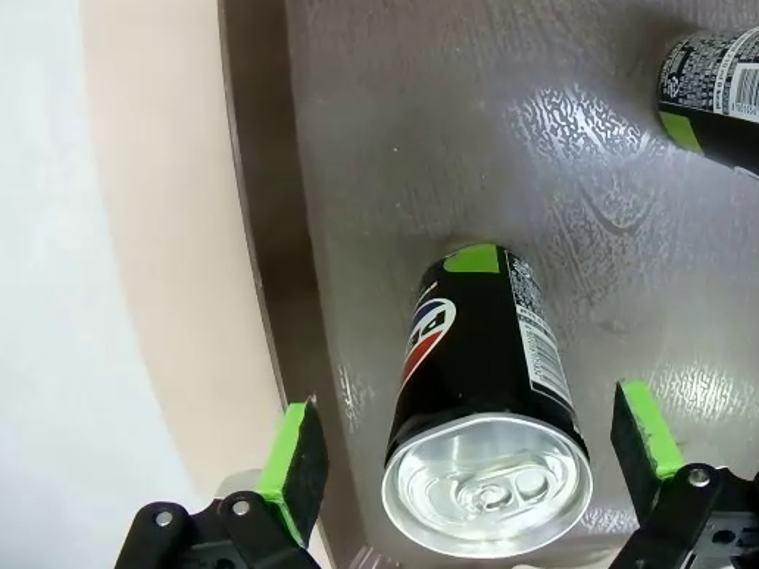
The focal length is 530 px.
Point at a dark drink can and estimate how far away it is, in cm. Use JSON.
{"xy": [486, 475], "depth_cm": 11.9}
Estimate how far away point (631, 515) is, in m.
0.29
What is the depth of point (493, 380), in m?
0.13
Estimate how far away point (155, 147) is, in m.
0.21
